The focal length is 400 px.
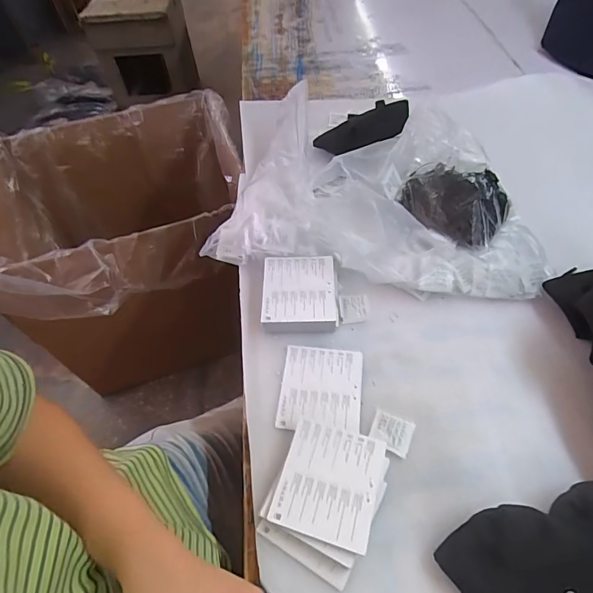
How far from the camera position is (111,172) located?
47.93 inches

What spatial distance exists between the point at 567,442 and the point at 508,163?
720 mm

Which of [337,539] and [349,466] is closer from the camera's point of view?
[337,539]

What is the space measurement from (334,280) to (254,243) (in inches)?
4.63

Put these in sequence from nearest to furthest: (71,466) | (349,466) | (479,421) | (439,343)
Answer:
1. (71,466)
2. (349,466)
3. (479,421)
4. (439,343)

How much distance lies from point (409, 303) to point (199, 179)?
953 mm

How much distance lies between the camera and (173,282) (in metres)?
0.97

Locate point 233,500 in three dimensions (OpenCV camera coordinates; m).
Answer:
(-0.073, 0.235, 0.468)

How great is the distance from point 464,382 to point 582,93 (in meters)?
0.71

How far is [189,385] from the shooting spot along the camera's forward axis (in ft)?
4.32

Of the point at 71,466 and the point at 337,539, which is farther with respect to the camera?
the point at 337,539

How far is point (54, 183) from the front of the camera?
46.45 inches

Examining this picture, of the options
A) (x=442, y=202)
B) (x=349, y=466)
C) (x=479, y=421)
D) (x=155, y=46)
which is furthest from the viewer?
(x=155, y=46)

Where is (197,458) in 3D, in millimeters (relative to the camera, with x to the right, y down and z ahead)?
(-120, 196, 494)

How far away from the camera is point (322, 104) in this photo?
2.714 feet

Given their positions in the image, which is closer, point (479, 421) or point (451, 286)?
point (479, 421)

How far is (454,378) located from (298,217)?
0.27 meters

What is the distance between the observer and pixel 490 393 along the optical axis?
1.466 ft

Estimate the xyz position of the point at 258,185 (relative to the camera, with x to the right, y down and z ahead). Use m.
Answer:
(-0.054, -0.160, 0.583)

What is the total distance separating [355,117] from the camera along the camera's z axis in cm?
72.5

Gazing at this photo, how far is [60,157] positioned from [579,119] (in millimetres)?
1287

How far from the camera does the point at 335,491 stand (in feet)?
1.23

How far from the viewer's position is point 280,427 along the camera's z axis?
43.7cm
